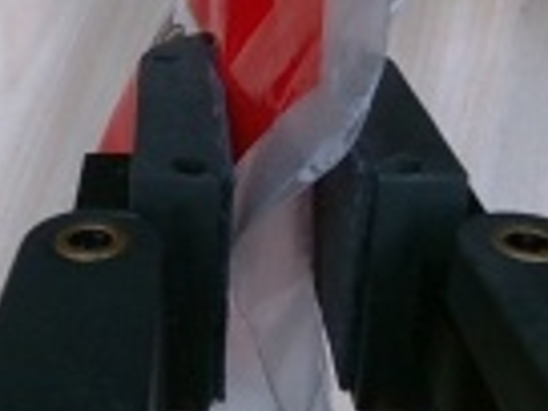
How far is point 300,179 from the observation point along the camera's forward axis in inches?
3.78

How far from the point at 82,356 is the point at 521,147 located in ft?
1.13

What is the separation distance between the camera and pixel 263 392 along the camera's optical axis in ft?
0.36

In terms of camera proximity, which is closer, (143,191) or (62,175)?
(143,191)

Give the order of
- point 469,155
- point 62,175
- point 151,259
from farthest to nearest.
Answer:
point 469,155, point 62,175, point 151,259

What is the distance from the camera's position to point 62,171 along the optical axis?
1.178 feet

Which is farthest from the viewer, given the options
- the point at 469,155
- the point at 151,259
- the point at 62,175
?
the point at 469,155

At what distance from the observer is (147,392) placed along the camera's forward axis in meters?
0.06

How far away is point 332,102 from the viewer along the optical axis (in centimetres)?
9.6

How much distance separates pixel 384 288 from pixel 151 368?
0.03m

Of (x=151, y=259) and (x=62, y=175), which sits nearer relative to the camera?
(x=151, y=259)

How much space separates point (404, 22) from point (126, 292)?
0.34 m

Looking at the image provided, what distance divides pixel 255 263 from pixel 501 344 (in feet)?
0.12

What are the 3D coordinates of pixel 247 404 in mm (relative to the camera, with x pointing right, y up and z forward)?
(-3, -24, 109)

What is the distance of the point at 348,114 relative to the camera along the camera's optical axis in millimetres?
96

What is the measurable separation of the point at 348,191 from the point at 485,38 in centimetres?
32.7

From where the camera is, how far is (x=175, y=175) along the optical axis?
85 millimetres

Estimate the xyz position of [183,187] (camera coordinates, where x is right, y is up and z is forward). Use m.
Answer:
(-0.009, 0.002, 0.085)

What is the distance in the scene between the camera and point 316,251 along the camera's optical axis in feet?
0.34

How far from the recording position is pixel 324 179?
0.10 m

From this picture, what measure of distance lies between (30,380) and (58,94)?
320 mm

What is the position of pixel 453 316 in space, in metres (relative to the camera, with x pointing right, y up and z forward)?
(0.016, -0.010, 0.083)
